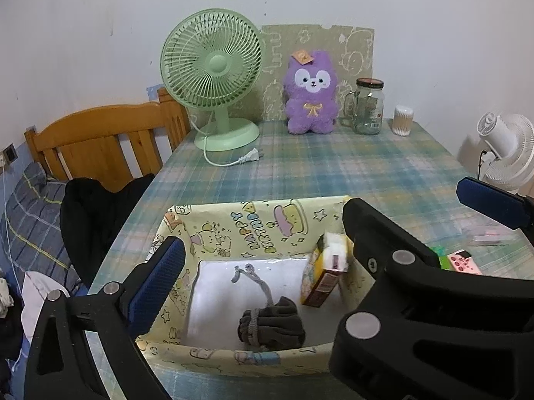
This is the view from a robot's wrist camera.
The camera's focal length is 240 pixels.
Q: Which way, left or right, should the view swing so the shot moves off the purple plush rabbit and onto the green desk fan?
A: left
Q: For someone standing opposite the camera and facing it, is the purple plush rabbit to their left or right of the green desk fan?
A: left
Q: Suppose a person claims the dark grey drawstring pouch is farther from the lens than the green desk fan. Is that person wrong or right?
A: wrong
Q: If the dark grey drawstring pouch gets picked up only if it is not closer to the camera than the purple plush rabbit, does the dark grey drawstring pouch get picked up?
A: no
